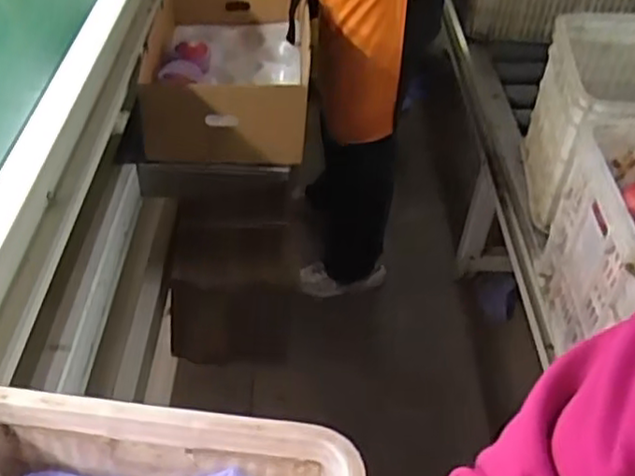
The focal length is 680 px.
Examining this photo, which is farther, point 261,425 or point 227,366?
point 227,366

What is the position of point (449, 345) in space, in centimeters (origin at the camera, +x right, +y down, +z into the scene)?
(31.9, 27.3, 179.1)

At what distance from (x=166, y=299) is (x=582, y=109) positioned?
2.892 feet

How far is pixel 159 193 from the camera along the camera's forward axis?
4.360 feet

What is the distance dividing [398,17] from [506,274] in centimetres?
75.7

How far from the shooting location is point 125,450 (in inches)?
22.54

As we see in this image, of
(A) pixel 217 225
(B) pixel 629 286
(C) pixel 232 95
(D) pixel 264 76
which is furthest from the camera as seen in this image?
(A) pixel 217 225

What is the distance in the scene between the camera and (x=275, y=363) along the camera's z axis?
167.9cm

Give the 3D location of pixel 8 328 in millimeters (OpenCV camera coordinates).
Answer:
(-455, 135, 935)

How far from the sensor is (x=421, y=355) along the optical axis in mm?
1782

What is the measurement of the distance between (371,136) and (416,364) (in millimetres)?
612

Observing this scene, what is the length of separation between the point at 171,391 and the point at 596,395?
1.364 metres

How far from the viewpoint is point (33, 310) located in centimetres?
95.8

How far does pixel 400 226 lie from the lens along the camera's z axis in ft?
5.996

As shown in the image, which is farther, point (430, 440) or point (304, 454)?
point (430, 440)

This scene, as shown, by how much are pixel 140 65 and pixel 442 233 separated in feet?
2.943

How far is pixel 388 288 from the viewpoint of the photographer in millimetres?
1777

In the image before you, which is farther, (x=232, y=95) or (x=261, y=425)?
(x=232, y=95)

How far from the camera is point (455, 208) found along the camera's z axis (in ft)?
6.282

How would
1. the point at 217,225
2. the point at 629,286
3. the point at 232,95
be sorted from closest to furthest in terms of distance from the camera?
the point at 629,286, the point at 232,95, the point at 217,225

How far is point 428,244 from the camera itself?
179.0 centimetres

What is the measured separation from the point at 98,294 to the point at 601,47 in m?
1.002

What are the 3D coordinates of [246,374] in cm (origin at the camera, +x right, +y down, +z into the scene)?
(-17.8, 33.7, 165.4)
